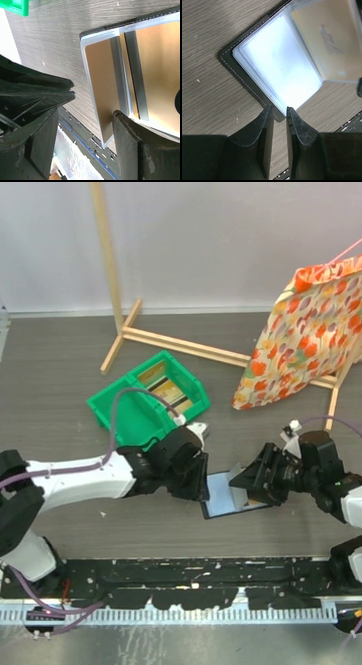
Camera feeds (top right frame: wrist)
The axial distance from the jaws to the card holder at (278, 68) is 3.8 cm.
